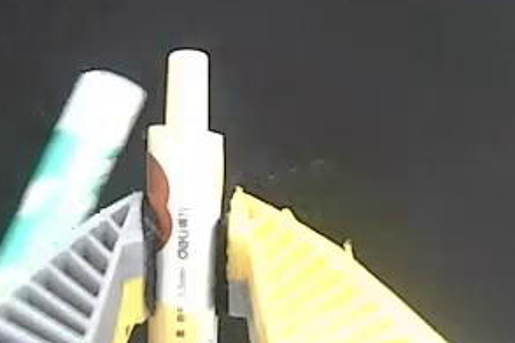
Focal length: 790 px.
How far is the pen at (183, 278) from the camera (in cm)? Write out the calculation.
Physical span ≈ 1.0 cm
Edge pixels: (155, 278), (214, 278)
Span in the image = 214 − 155 = 59 px
Distance from the camera = focal length × physical span ÷ span in the image = 790 × 1.0 ÷ 59 = 13.4 cm
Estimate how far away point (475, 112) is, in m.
0.365
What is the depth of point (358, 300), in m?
0.107
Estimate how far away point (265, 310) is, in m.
0.107
